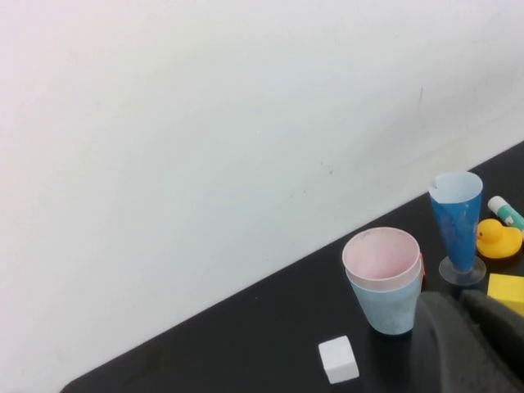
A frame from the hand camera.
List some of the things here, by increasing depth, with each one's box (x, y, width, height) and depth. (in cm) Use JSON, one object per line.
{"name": "white cube", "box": [318, 336, 41, 48], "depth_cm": 53.8}
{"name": "pink and blue cup", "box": [428, 172, 58, 114], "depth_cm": 55.4}
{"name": "pink and blue cup", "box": [342, 227, 81, 108], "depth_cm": 57.1}
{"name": "yellow rubber duck", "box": [477, 219, 45, 40], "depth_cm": 61.3}
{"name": "white and teal tube", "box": [488, 196, 36, 43], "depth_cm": 67.2}

